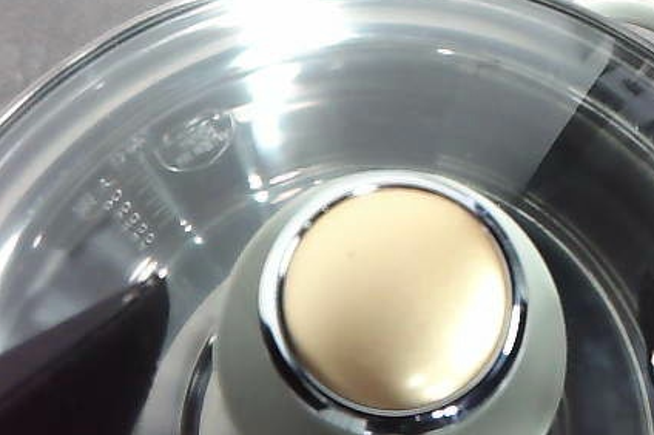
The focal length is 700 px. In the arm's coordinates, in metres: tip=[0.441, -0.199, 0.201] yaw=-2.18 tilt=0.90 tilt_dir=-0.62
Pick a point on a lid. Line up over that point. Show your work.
Lid: at (258, 90)
Spot straight below the gripper: (404, 293)
Gap right in the image ~ -0.045 m
Gap up in the image ~ 0.086 m
Image right, in the arm's axes = (cos(yaw), sin(yaw)) = (cos(-2.18), sin(-2.18)) = (-0.572, -0.820)
Image up, in the arm's axes = (-sin(yaw), cos(yaw)) = (0.820, -0.572)
Move = gap right * image right + gap up * image up = -0.045 * (-0.572, -0.820) + 0.086 * (0.820, -0.572) = (0.096, -0.012) m
Goal = tip + move = (0.441, -0.199) + (0.096, -0.012) = (0.537, -0.211) m
Distance to move = sqrt(0.096**2 + (-0.012)**2) = 0.097 m
Lined up to begin with (within 0.02 m)? 0.097 >= 0.02, so no
